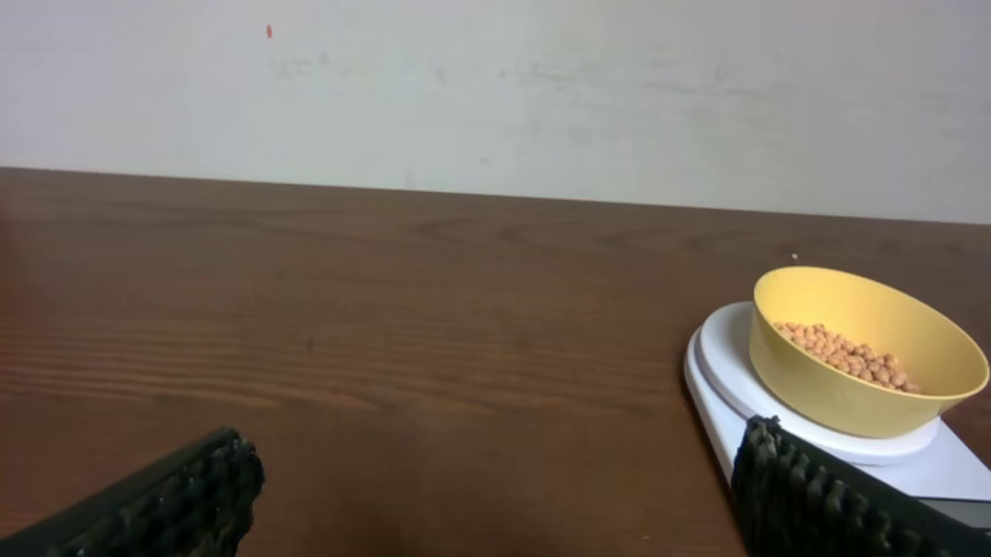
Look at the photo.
fingertips → the white scale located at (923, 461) = 311 mm
the pale yellow bowl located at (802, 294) approach depth from fingertips = 232 mm
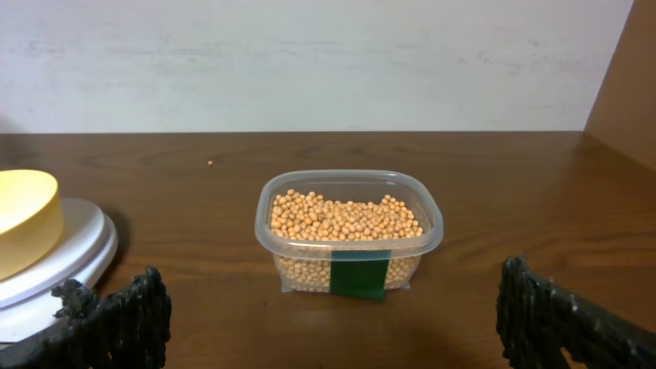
fingertips → the white scale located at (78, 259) = 289 mm
the green label approach depth from fingertips = 148 mm
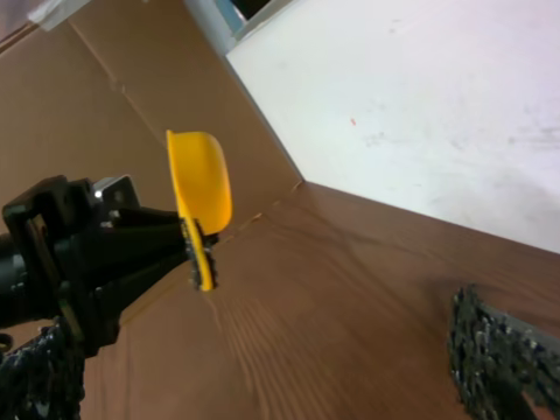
fingertips → the small yellow scoop = 133 mm
